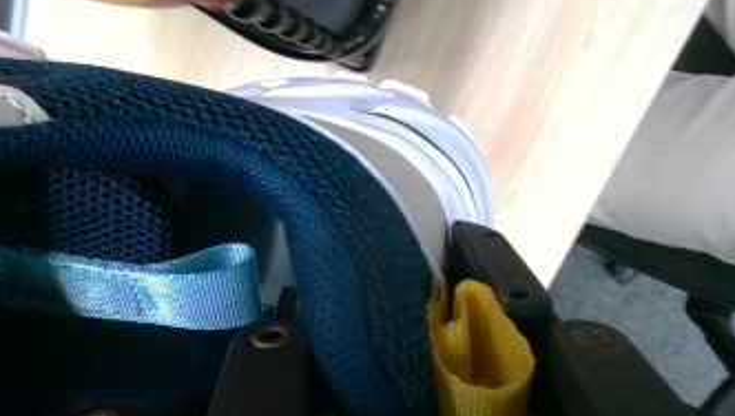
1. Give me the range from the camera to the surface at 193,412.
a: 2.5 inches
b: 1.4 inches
a
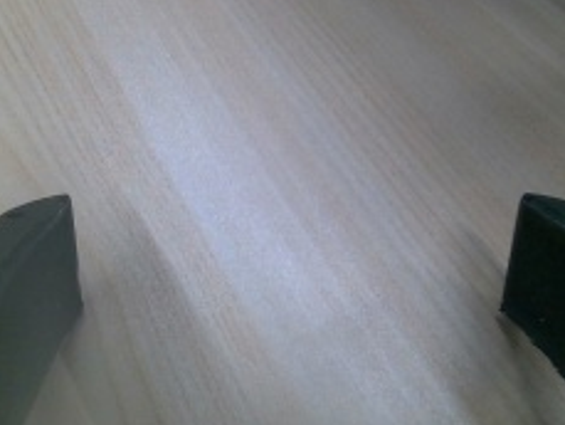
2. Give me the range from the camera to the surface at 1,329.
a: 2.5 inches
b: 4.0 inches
a
